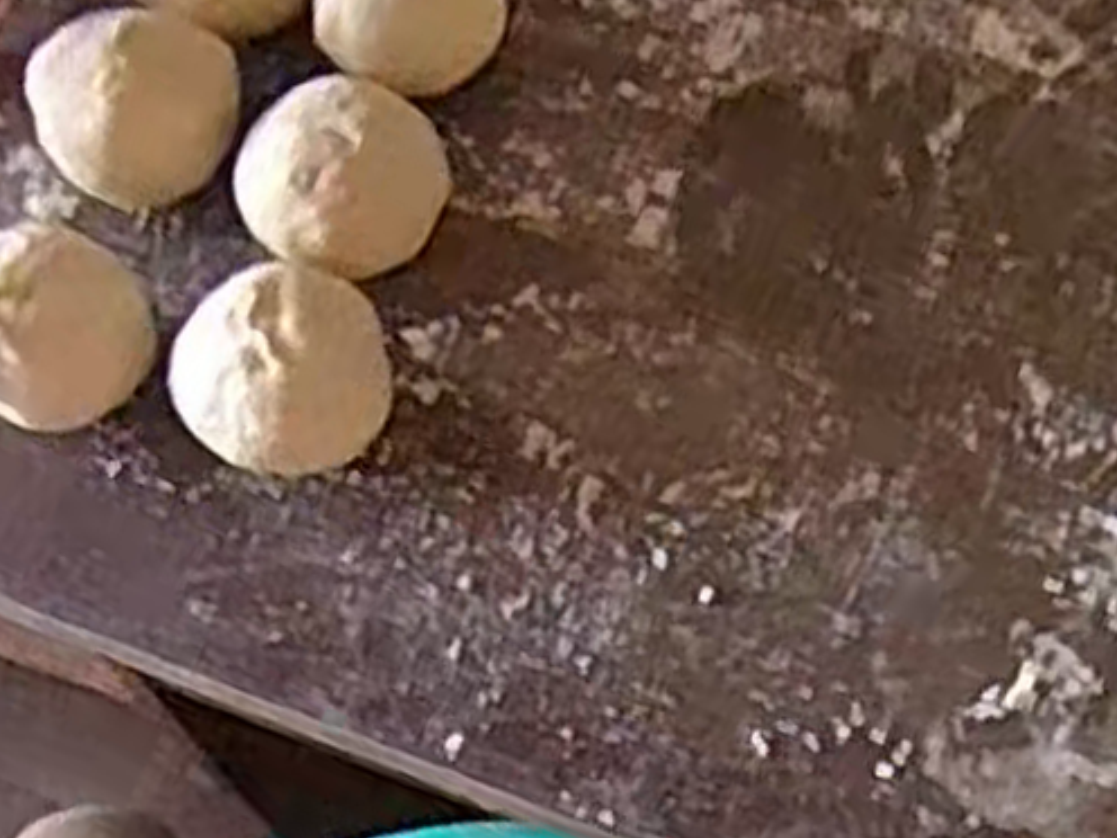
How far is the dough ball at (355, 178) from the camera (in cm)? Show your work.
Edges: (231, 179), (453, 179)
Real size: about 5.3 cm
Apparent size = 453 - 231 = 222 px
Focal length: about 1700 px
Depth = focal length * real size / apparent size = 1700 * 5.3 / 222 = 40.6 cm
